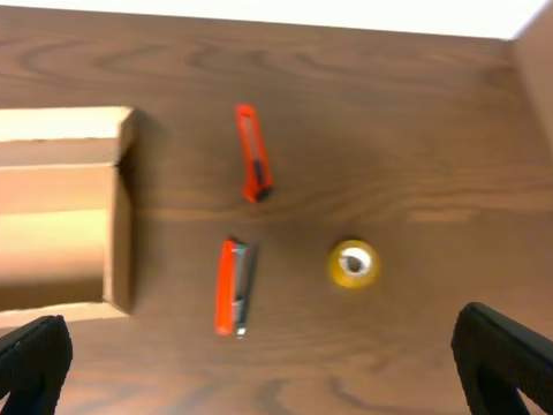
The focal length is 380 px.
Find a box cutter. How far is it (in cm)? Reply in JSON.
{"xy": [239, 258], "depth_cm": 44.9}
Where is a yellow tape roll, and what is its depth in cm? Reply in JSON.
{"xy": [354, 257], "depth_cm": 46.3}
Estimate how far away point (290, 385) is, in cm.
40.2
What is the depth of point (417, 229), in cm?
49.4
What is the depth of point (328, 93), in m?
0.569
